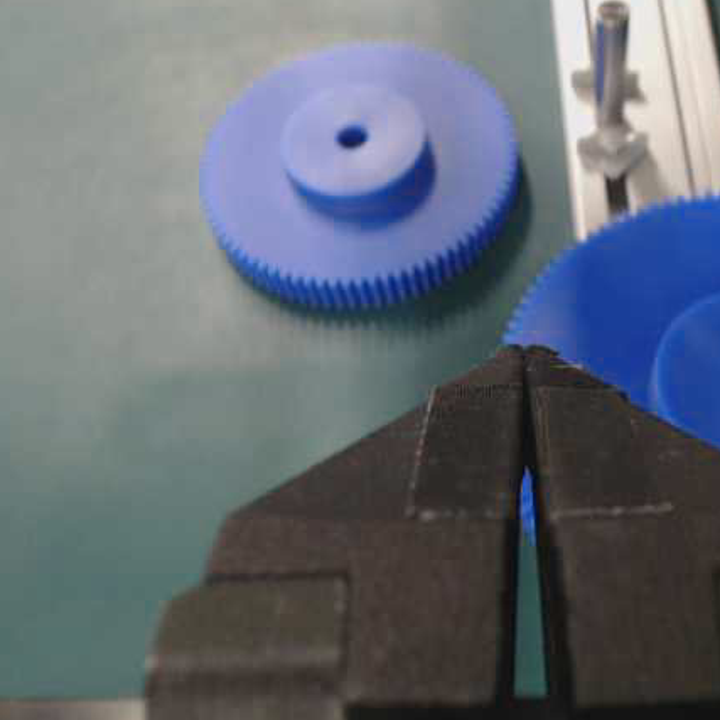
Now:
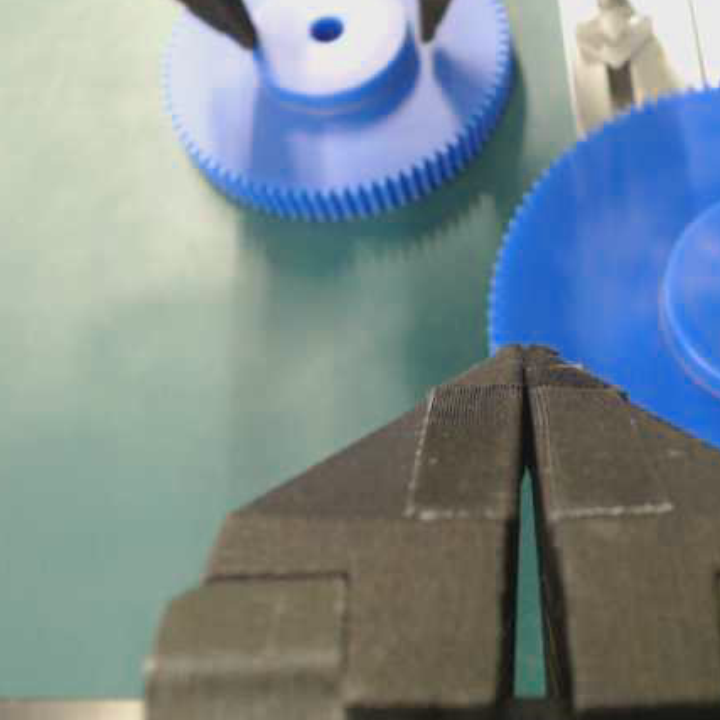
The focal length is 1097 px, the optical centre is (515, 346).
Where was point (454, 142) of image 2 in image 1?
[464, 240]
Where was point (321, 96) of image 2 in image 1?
[344, 197]
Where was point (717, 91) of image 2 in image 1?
[704, 201]
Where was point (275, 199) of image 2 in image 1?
[299, 287]
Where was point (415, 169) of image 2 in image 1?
[428, 263]
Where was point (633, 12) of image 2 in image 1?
[630, 130]
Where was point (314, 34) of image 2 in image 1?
[340, 141]
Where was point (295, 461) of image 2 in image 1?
hidden
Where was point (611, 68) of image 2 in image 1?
[608, 178]
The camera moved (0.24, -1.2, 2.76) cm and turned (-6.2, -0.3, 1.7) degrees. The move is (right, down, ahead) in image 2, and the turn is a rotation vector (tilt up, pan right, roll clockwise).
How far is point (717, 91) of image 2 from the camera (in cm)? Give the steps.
Match in image 1: (704, 201)
Lens distortion: small
Without the rotation = (704, 201) rotated by (6.2, 0.3, -1.7) degrees = (708, 72)
Parallax in y = 72 - 91 = -19 px
Pixels from centre = 72 - 346 = -274 px
Depth = (focal length × move down - pixels from centre × move ahead) / parallax = (1097 × (-1.2) - (-274) × 2.76) / (-19) = (-1316.4 - (-756.24)) / (-19) = -560.16 / (-19) = 29.5 cm
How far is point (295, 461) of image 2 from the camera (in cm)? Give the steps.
Match in image 1: hidden, so can't triangulate
Depth by eye ≈ 32.0 cm
